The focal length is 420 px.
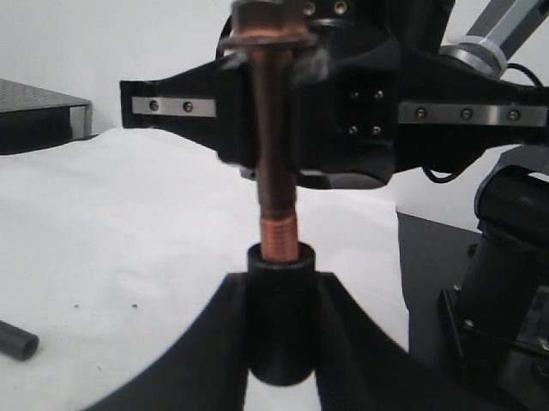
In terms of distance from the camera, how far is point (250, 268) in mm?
105

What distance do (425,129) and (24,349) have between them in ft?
0.951

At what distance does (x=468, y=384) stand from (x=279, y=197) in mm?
334

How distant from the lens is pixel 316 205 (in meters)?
0.698

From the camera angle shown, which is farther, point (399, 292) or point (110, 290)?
point (399, 292)

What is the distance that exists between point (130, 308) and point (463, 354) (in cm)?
29.3

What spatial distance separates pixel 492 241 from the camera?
40.9 cm

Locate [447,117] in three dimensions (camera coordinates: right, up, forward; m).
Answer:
(0.060, 0.024, 0.149)

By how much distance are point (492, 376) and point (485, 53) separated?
0.860 ft

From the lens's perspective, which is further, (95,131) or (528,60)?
(95,131)

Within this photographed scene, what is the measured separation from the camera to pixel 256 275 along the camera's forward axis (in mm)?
102

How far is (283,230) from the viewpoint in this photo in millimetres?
100

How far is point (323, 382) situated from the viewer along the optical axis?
0.321ft

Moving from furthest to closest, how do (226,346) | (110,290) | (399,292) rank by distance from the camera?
(399,292), (110,290), (226,346)

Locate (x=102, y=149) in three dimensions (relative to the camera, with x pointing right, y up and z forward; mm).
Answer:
(-314, 69, 776)

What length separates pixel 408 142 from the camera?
159mm

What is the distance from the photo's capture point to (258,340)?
0.104 metres
